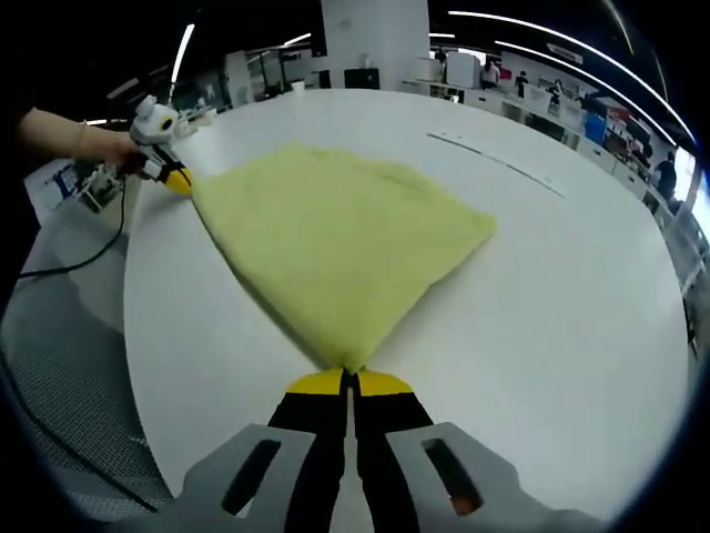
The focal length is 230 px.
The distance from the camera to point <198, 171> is 40 cm.
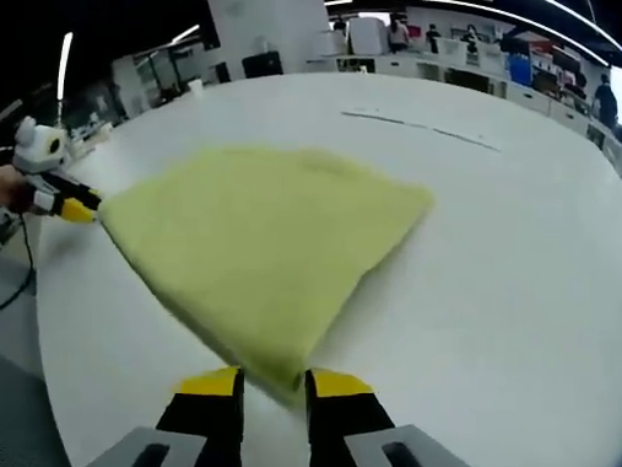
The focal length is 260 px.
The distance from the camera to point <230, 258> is 19 cm.
